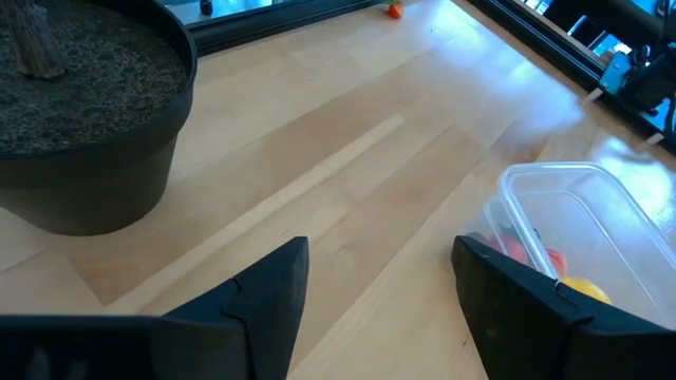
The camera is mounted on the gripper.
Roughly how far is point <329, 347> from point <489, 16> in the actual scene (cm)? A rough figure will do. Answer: 62
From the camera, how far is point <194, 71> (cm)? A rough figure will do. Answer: 16
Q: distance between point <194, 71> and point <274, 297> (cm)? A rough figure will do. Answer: 13
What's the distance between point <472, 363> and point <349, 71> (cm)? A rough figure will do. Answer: 30
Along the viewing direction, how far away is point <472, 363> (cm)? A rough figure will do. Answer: 24
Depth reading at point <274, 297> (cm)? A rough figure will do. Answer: 8
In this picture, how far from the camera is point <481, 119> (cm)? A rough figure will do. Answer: 41
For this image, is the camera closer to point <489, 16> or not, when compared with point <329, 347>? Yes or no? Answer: no
